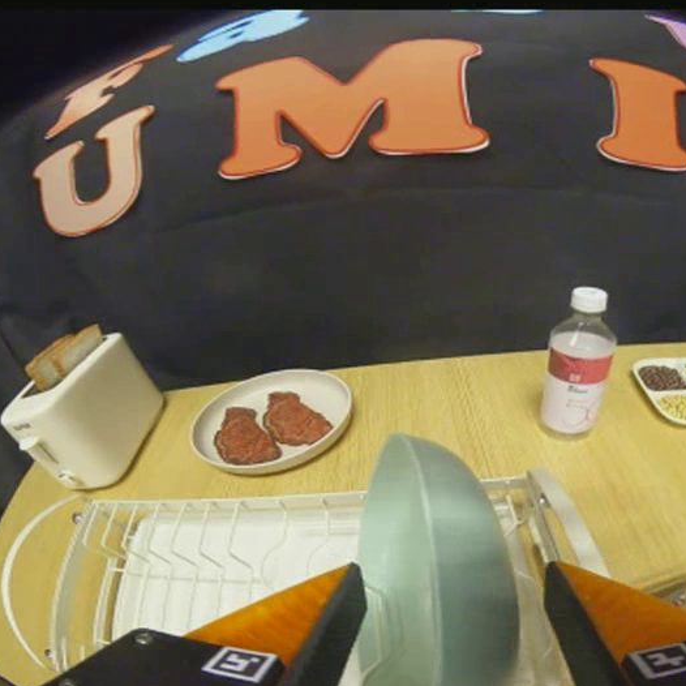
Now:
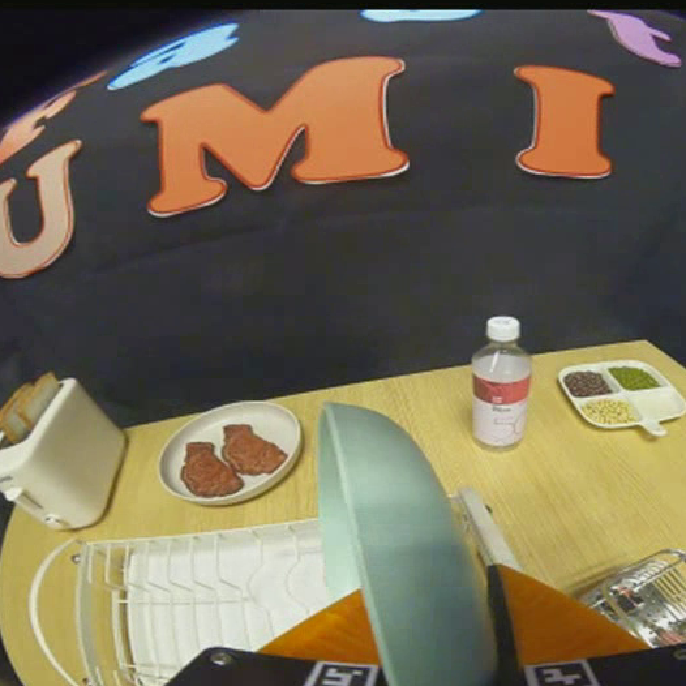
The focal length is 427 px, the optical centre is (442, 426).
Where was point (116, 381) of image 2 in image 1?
[165, 346]
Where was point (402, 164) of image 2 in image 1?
[482, 141]
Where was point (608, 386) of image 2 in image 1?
[684, 382]
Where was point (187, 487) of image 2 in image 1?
[218, 452]
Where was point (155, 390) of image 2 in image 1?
[204, 355]
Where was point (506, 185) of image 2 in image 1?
[587, 170]
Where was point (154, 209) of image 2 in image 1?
[225, 172]
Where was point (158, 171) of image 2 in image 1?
[232, 136]
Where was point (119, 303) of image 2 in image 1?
[176, 263]
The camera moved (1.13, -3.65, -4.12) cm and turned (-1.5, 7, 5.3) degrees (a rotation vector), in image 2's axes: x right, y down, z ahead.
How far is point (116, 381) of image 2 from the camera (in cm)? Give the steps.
Match in image 1: (165, 346)
Lens distortion: too large to triangulate
Depth by eye ≈ 56.2 cm
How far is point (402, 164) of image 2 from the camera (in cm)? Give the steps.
Match in image 1: (482, 141)
Lens distortion: too large to triangulate
Depth by eye ≈ 43.5 cm
